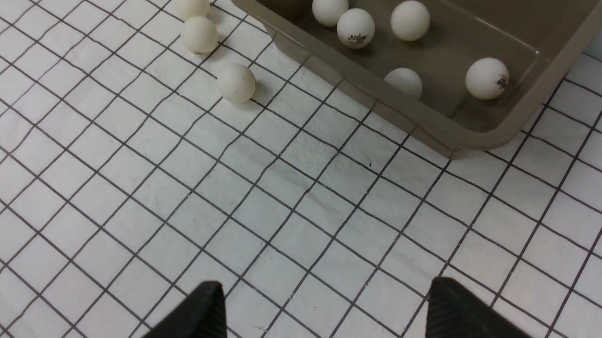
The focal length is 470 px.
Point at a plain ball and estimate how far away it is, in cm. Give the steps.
Location: (410, 15)
Opposite edges: (391, 21), (430, 21)
Size in the image = 430 - 391 = 39 px
True size: about 4.1 cm
Depth = focal length * true size / size in the image = 470 * 4.1 / 39 = 49.4 cm
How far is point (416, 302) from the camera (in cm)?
41.0
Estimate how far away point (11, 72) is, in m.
0.54
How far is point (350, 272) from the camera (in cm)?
42.4
